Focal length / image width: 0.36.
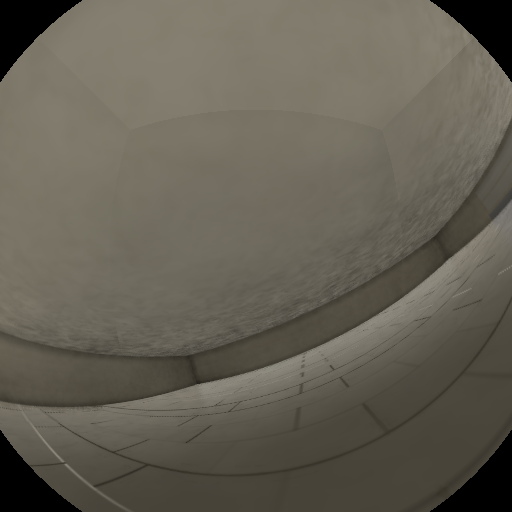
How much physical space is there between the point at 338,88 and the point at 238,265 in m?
0.27

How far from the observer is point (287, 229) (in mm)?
258

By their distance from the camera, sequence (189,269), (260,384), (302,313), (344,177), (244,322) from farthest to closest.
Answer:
1. (302,313)
2. (244,322)
3. (260,384)
4. (189,269)
5. (344,177)

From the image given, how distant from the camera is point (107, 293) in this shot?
0.746 ft

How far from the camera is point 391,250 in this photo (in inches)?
26.03

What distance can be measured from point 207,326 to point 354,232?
519mm

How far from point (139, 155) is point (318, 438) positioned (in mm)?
274

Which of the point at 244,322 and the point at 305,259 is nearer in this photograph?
the point at 305,259

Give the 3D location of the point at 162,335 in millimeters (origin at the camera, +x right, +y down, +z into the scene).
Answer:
(-307, 261, 521)

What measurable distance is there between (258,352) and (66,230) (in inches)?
48.35

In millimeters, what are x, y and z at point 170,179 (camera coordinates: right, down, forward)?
(-71, -63, 134)

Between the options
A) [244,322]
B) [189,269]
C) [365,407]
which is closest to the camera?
[365,407]

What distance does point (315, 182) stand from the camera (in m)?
0.20

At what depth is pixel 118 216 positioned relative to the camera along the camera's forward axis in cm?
13.8

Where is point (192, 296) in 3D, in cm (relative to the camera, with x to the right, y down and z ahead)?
(-12.2, 7.8, 33.8)

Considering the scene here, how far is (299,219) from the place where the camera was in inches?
9.74

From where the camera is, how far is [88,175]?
0.09m

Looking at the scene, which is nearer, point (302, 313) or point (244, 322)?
point (244, 322)

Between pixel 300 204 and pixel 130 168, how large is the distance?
0.19 metres

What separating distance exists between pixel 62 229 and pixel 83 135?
103 mm

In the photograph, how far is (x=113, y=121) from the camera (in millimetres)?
74

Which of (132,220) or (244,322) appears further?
(244,322)

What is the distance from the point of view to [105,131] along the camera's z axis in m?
0.08
